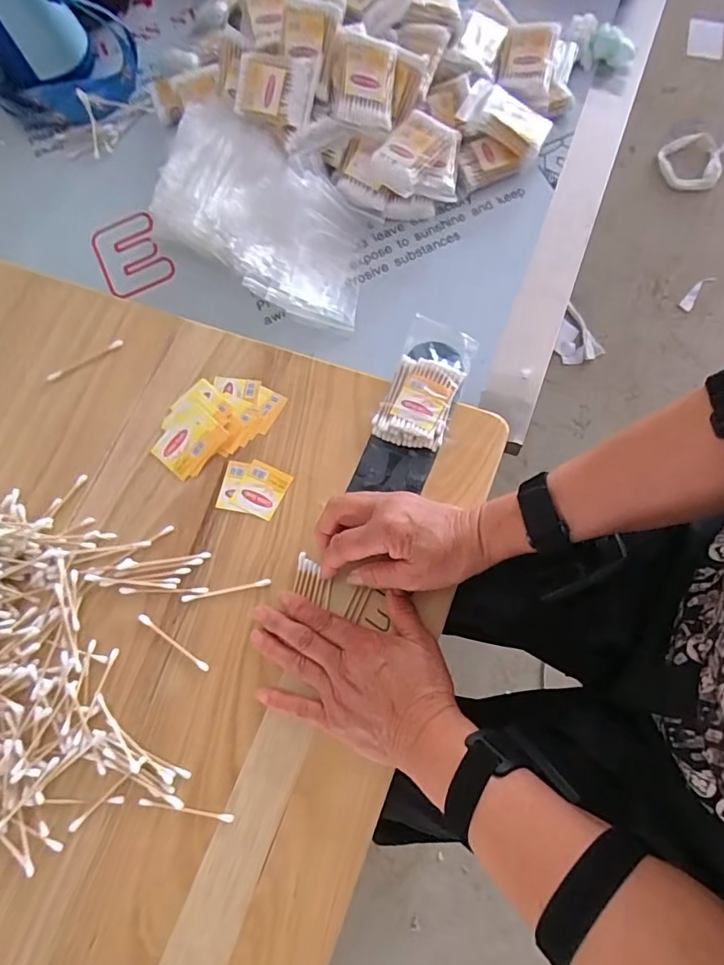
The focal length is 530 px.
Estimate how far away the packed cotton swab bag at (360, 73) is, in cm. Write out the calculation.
Edge pixels: (364, 33), (360, 129)
Actual size ≈ 9.7 cm
Size in the image = √((364 − 360)² + (129 − 33)²) = 96 px
Distance from the camera = focal length × actual size / size in the image = 530 × 9.7 / 96 = 53.6 cm
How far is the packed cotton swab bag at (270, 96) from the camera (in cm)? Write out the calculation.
Edge pixels: (235, 85), (314, 97)
Actual size ≈ 7.9 cm
Size in the image = √((314 − 235)² + (97 − 85)²) = 80 px
Distance from the camera = focal length × actual size / size in the image = 530 × 7.9 / 80 = 52.3 cm
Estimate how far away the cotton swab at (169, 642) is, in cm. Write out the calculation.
Edge pixels: (138, 615), (208, 671)
Actual size ≈ 7.1 cm
Size in the image = √((208 − 138)² + (671 − 615)²) = 90 px
Distance from the camera = focal length × actual size / size in the image = 530 × 7.1 / 90 = 41.8 cm
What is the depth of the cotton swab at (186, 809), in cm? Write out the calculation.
Edge pixels: (138, 802), (234, 819)
Actual size ≈ 7.1 cm
Size in the image = √((234 − 138)² + (819 − 802)²) = 97 px
Distance from the camera = focal length × actual size / size in the image = 530 × 7.1 / 97 = 38.8 cm
